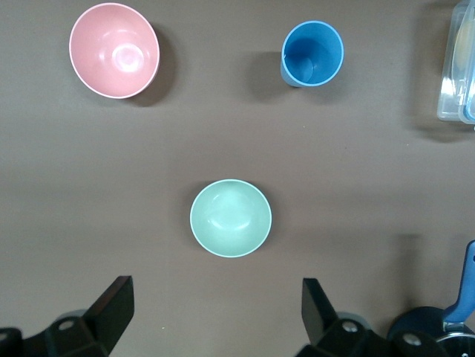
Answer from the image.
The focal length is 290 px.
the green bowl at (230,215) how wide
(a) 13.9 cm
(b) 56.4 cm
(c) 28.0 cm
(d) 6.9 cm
(a)
